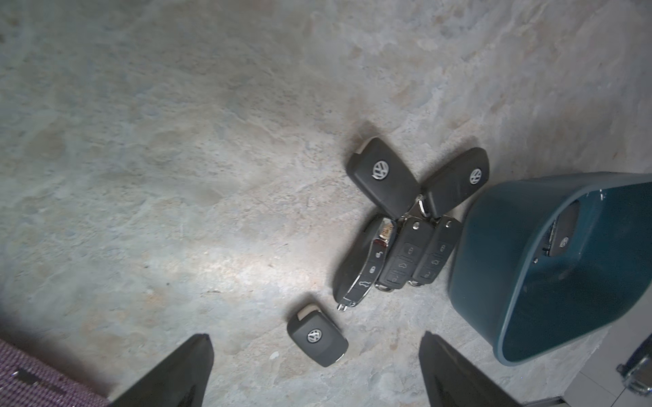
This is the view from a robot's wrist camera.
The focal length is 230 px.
How far to the side of the end effector does the black car key at (x=377, y=170) lie (meters)? Number only. Use signs: + is left.
-0.041
What lateral offset do the fingertips have to make up to be aligned with the teal storage box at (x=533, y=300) (meters)? Number only. Use signs: + is left.
-0.279
Tell me how far into the scene the teal storage box sits, measured from the camera. Measure in meters. Number only.
0.293
